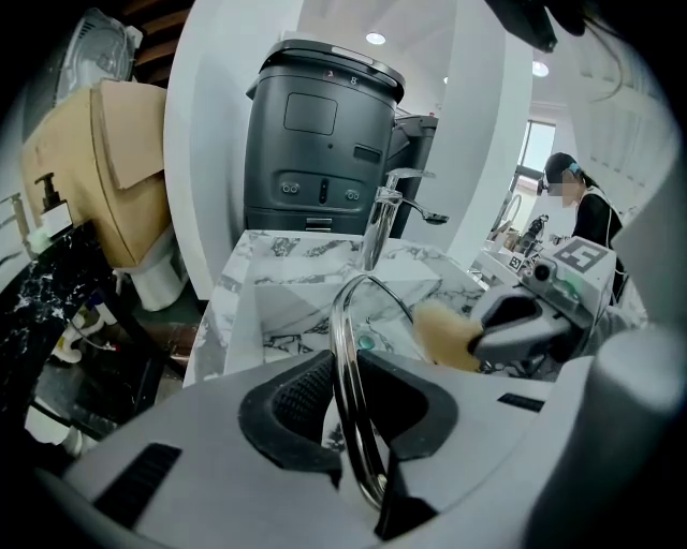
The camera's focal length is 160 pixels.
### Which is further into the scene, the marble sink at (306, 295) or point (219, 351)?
marble sink at (306, 295)

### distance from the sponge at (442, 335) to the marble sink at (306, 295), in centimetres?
20

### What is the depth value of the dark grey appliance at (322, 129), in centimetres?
43

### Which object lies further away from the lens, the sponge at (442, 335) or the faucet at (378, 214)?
faucet

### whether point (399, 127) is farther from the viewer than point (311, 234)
Yes

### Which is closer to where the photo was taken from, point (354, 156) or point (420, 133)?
point (354, 156)

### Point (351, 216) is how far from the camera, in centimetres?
65

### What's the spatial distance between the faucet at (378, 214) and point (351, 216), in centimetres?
43

